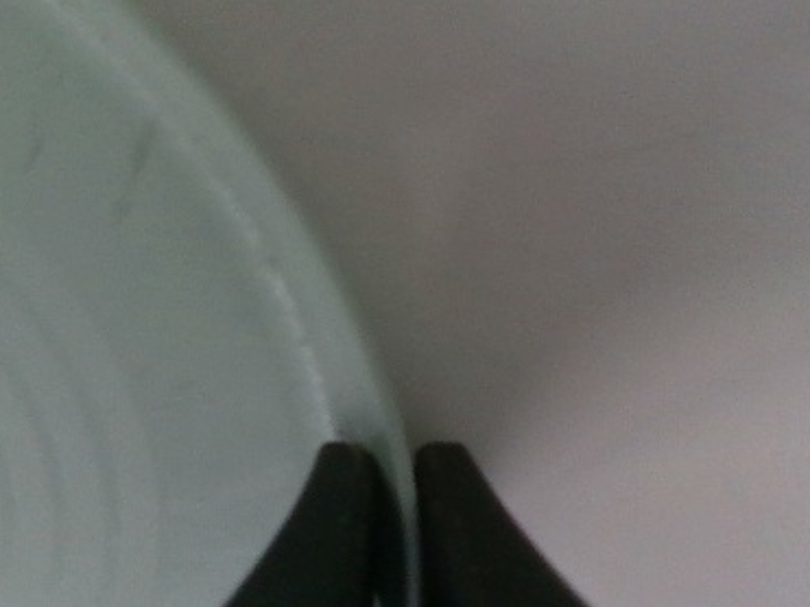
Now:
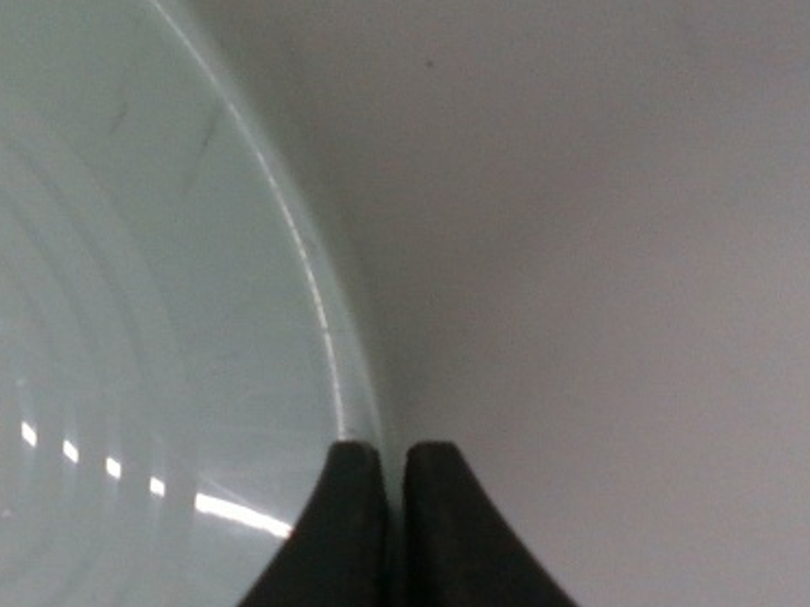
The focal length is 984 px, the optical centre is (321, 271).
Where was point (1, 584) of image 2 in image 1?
out of view
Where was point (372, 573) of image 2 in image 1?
on the gripper
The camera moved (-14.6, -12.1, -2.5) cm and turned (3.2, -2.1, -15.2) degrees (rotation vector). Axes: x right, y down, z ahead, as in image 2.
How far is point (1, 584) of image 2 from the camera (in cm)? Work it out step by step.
In image 1: out of view, so can't triangulate
Depth ≈ 16.1 cm
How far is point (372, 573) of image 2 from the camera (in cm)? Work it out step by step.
In image 1: it moves with the camera, so can't triangulate
Depth ≈ 8.9 cm
